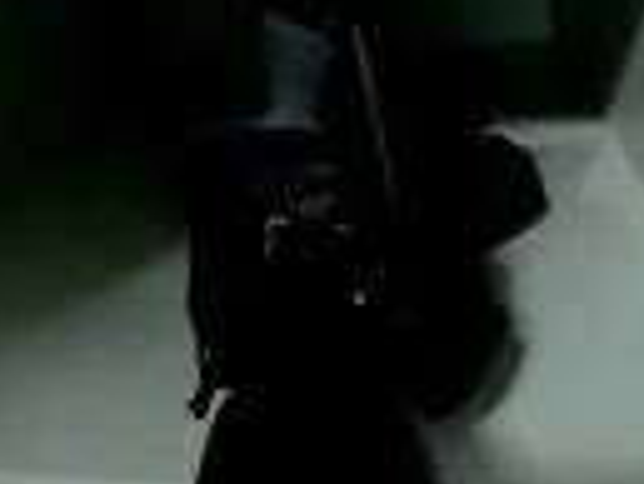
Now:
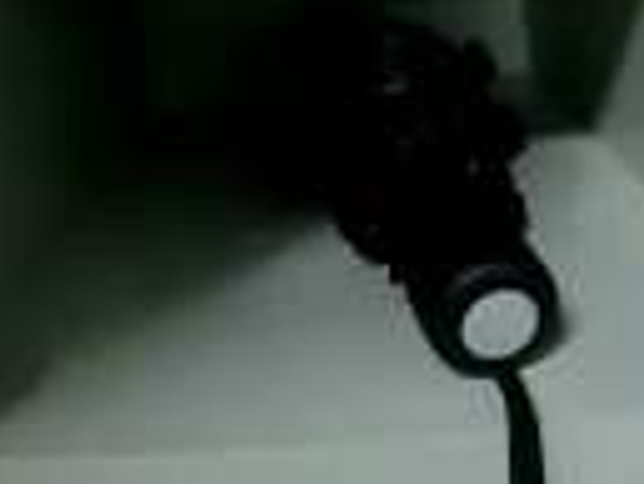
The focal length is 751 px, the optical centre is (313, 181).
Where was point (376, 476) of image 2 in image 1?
out of view
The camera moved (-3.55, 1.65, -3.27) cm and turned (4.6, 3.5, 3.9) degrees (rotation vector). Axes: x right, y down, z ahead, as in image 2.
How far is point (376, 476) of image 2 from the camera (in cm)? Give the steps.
In image 1: out of view, so can't triangulate
Depth by eye ~ 19.7 cm
